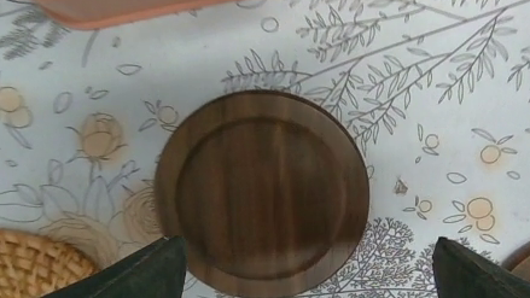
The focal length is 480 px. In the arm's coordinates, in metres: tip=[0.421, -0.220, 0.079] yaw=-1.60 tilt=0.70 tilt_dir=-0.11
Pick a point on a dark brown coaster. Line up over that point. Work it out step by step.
Dark brown coaster: at (263, 183)
Going straight down, the gripper lands at: (302, 211)
Offset right in the image ≈ -0.015 m
Offset up in the image ≈ 0.013 m
Image right, in the arm's axes = (cos(yaw), sin(yaw)) = (cos(-1.60), sin(-1.60)) = (-0.029, -1.000)
Image up, in the arm's axes = (-sin(yaw), cos(yaw)) = (1.000, -0.029)
Move = offset right · image right + offset up · image up = -0.015 · (-0.029, -1.000) + 0.013 · (1.000, -0.029) = (0.013, 0.015) m
Target = tip + move = (0.421, -0.220) + (0.013, 0.015) = (0.434, -0.205) m
Distance to move = √(0.013² + 0.015²) = 0.01985 m
Already lined up (within 0.02 m)? 0.01985 < 0.02, so yes
